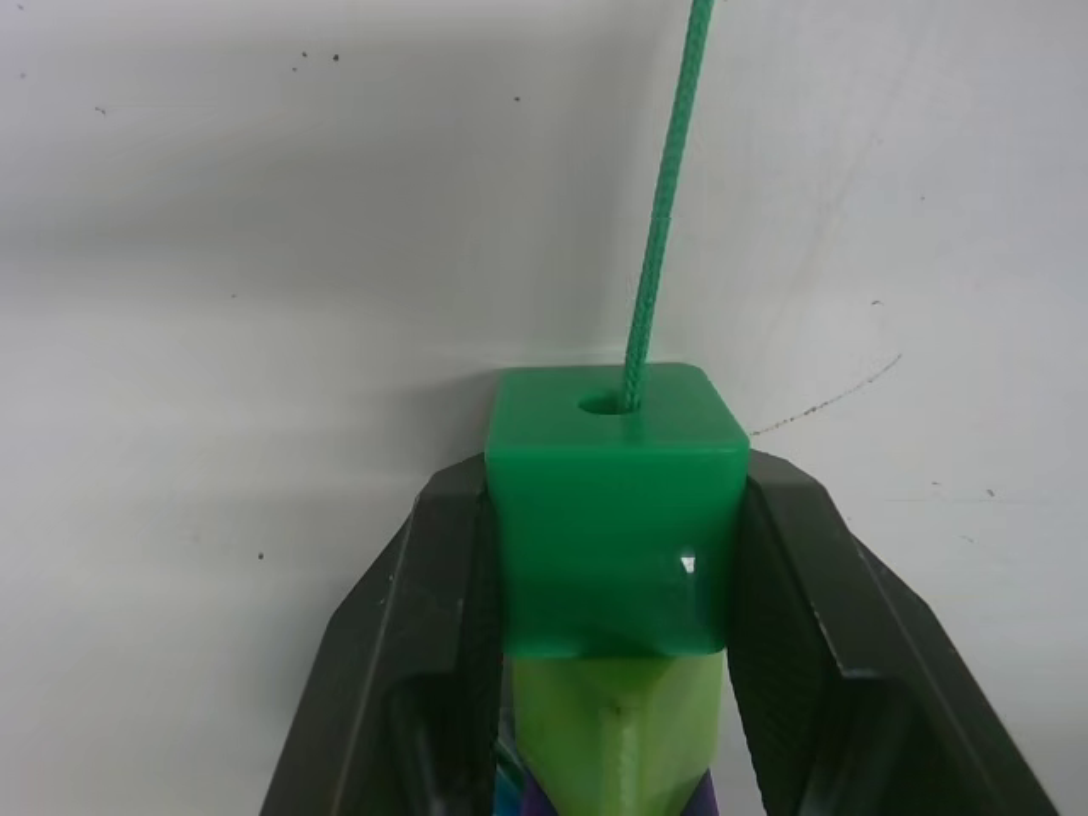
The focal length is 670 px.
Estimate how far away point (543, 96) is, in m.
0.088
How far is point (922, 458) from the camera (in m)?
0.106
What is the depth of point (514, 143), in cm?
9.1
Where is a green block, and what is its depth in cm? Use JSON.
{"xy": [614, 502], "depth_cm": 7.4}
